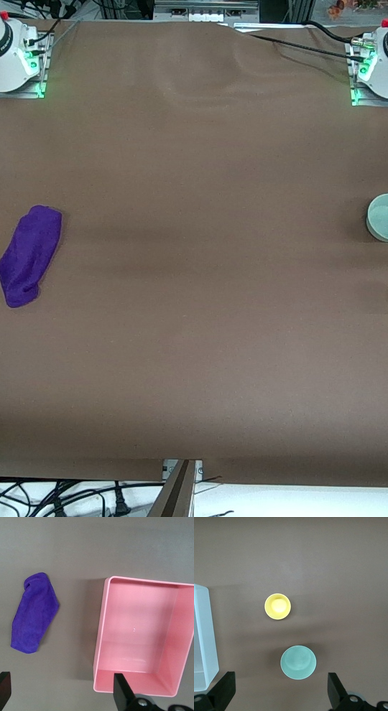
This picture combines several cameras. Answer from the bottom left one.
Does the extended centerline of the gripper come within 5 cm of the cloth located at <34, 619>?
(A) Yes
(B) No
(B)
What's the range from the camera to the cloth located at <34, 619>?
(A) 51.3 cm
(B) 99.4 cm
(A)
